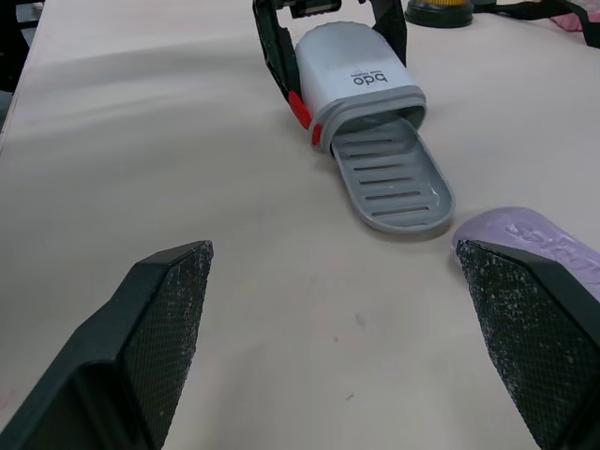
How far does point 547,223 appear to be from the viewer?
17.0 cm

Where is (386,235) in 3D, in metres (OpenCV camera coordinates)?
(0.043, 0.005, 0.186)

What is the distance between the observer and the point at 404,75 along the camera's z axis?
0.22 metres

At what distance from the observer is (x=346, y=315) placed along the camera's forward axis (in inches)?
5.93

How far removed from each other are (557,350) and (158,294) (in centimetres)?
7.3

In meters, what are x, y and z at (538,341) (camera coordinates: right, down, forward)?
(0.046, 0.022, 0.070)

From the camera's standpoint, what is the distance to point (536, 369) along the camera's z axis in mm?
71

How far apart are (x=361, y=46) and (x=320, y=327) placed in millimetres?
182

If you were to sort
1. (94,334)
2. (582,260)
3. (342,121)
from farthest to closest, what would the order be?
1. (342,121)
2. (582,260)
3. (94,334)

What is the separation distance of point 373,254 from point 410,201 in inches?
1.76

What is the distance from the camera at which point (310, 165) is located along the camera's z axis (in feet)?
0.75

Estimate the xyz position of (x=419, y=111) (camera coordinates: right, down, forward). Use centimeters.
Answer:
(7.5, -7.3, 23.3)

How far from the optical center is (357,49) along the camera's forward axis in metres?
0.23

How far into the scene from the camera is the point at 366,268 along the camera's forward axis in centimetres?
17.0

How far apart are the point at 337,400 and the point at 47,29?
0.54 metres

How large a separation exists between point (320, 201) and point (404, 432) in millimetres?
122

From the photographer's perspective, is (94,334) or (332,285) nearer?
(94,334)

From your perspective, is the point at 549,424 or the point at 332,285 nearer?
the point at 549,424

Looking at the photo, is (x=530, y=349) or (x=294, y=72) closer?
(x=530, y=349)

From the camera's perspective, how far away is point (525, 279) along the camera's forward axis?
0.07 m

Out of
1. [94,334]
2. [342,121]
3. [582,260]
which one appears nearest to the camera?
[94,334]

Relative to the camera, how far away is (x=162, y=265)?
0.246 feet

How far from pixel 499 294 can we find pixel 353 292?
0.08m
